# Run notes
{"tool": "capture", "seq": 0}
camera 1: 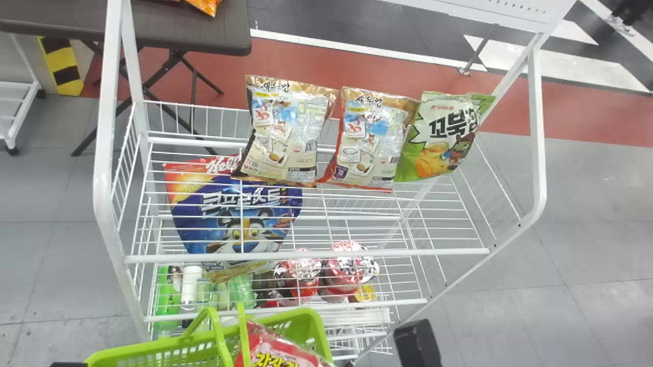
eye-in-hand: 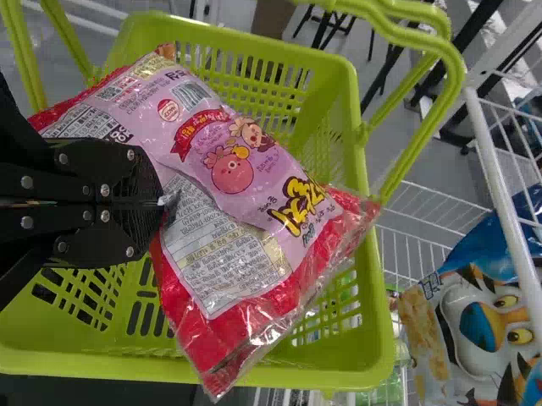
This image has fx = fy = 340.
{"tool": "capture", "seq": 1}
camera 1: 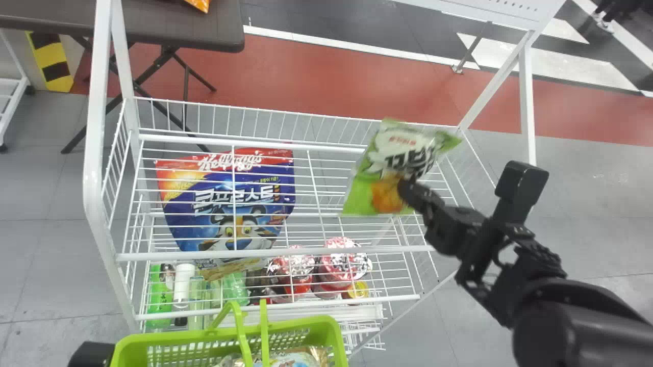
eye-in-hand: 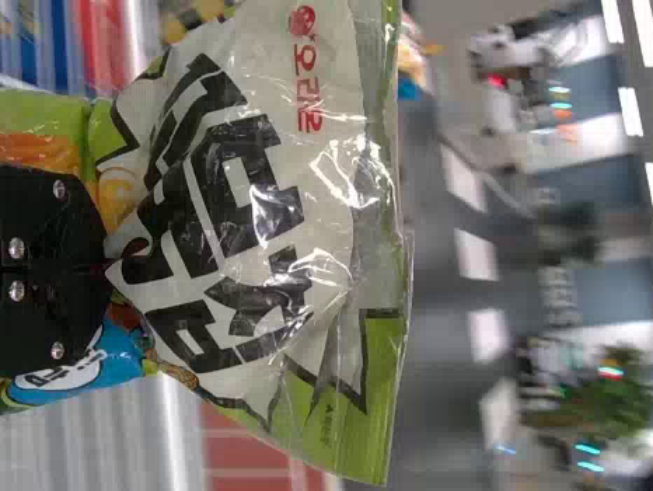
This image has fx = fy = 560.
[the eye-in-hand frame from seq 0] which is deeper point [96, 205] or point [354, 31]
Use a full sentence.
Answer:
Out of point [96, 205] and point [354, 31], the one further from the camera is point [354, 31].
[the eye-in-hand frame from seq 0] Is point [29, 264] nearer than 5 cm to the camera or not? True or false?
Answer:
False.
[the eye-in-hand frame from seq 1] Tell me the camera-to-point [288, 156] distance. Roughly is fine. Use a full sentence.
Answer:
Along the camera's viewing axis, point [288, 156] is 16 cm out.
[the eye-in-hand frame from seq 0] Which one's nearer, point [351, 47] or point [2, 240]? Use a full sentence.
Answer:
Measured from the camera, the closer of point [351, 47] and point [2, 240] is point [2, 240].
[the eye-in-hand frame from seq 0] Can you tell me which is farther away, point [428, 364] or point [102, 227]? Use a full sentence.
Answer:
Comparing how far point [428, 364] and point [102, 227] are from the camera, the farther is point [428, 364].
